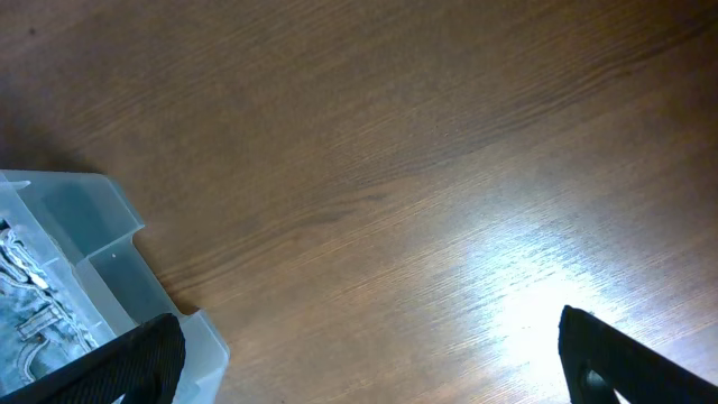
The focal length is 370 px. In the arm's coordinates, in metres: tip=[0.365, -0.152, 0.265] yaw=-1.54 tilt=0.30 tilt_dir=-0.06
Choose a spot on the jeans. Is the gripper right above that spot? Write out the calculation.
Jeans: pixel (46, 340)
Going straight down, the gripper lands at: (349, 199)
Gap right in the picture ≈ -0.236 m
Gap up in the picture ≈ -0.100 m
Picture right, in the arm's axes = (cos(yaw), sin(yaw)) = (cos(-1.54), sin(-1.54)) = (0.031, -1.000)
Picture up, in the arm's axes = (-sin(yaw), cos(yaw)) = (1.000, 0.031)
Move = gap right × picture right + gap up × picture up = -0.236 × (0.031, -1.000) + (-0.100) × (1.000, 0.031) = (-0.107, 0.233) m
Goal = tip + move = (0.365, -0.152) + (-0.107, 0.233) = (0.258, 0.081) m
Distance to move = √((-0.107)² + 0.233²) = 0.256 m
Lined up (within 0.02 m)? 0.256 ≥ 0.02, so no
